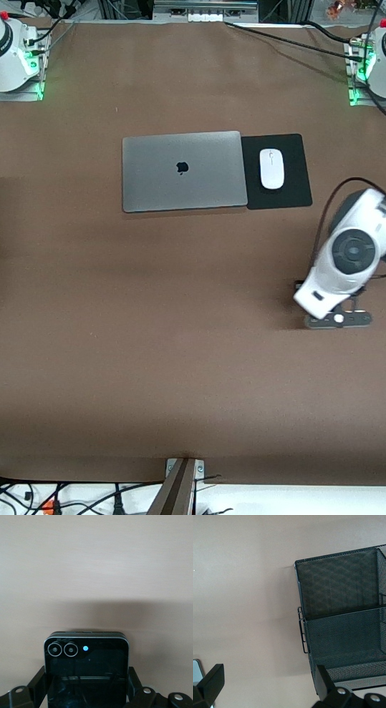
(1) What depth does the camera see the spot at pixel (197, 568) at? Tell me briefly.
Solution: It's 46.0 cm away.
(2) please estimate depth for the spot at pixel (195, 649)
Tell me briefly.
Solution: I'd say 51.9 cm.
(3) The spot at pixel (370, 693) and the spot at pixel (382, 621): which is further from the camera? Tell me briefly.
Solution: Farther: the spot at pixel (382, 621)
(4) What's the depth of the spot at pixel (315, 639) in this frame? Tell me briefly.
Solution: Maybe 51.3 cm.
(5) camera to the spot at pixel (346, 662) distance pls
Tell me briefly.
Solution: Approximately 52.6 cm.
(6) Estimate how far the spot at pixel (370, 693) lies from the spot at pixel (195, 649) in the physical scene. Tell me briefly.
Solution: roughly 56.7 cm
(7) i need the depth for the spot at pixel (255, 696)
Tell me briefly.
Solution: The depth is 56.7 cm.
